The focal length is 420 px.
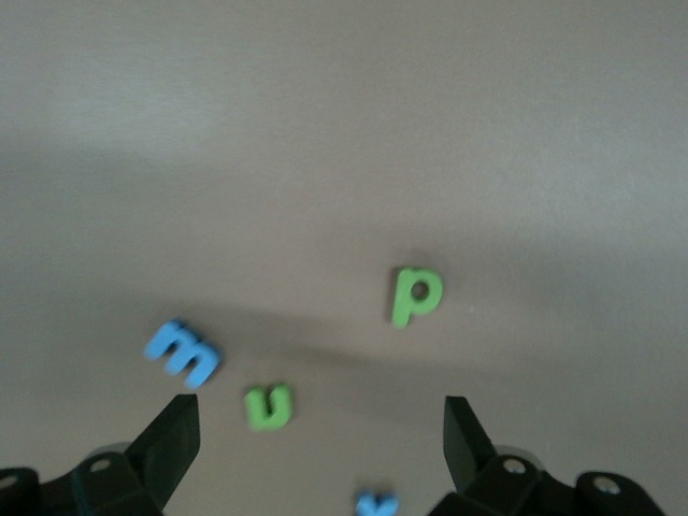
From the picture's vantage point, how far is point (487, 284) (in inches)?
9.03

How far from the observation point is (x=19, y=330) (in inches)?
9.22

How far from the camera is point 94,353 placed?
0.777ft

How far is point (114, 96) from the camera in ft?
0.692

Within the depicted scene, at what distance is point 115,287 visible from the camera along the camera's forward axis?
23.0 centimetres

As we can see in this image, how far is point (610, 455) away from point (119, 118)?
13.26 inches

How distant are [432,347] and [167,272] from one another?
0.154 m

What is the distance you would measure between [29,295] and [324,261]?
166 mm

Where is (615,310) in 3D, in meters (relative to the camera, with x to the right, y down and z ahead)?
(0.150, 0.027, 0.232)

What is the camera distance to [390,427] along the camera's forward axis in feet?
0.805

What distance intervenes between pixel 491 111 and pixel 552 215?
0.210 ft

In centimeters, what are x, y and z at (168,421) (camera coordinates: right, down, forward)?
(-5.5, 4.9, 12.8)

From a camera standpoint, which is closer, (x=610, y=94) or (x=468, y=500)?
(x=468, y=500)

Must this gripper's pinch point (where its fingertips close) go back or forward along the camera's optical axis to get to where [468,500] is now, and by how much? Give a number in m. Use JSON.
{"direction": "back", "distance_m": 0.079}

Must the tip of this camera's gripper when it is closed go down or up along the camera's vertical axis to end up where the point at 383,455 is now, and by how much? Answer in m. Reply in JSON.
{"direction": "down", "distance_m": 0.053}

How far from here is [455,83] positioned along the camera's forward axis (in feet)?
0.686

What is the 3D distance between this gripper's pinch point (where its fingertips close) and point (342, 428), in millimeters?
89

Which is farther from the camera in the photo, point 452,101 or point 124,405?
point 124,405

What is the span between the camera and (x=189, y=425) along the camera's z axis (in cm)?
14.3

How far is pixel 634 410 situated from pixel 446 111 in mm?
205

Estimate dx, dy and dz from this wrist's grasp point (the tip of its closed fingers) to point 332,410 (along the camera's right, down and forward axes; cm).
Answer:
(0.2, 2.4, 7.9)

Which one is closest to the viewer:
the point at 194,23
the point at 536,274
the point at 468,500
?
the point at 468,500

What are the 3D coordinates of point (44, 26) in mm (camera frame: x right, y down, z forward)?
(-150, -117, 205)

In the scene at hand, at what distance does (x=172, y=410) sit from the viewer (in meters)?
0.135

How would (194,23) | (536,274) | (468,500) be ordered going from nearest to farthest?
(468,500), (194,23), (536,274)

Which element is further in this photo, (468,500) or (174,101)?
(174,101)

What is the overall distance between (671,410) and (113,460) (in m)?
0.288
